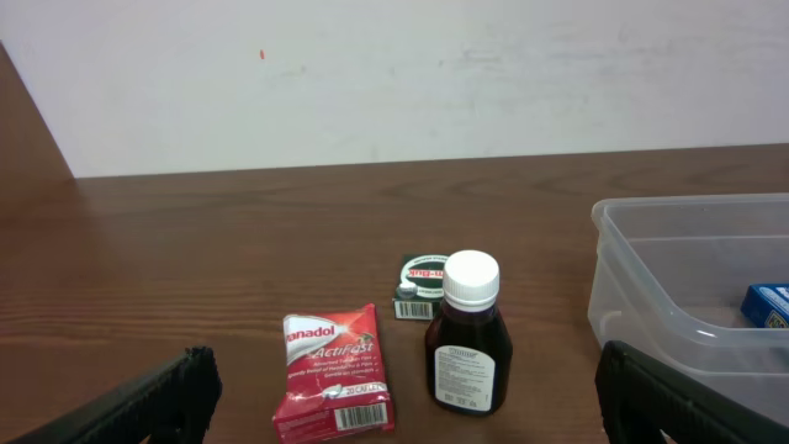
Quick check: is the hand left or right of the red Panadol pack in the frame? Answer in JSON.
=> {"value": "right"}
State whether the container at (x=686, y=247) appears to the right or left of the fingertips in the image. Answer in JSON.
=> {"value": "right"}
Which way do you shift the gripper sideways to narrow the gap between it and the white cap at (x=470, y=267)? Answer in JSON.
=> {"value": "right"}
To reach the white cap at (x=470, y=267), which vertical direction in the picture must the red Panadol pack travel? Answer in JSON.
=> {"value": "up"}
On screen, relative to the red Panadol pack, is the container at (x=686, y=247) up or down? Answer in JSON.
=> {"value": "up"}
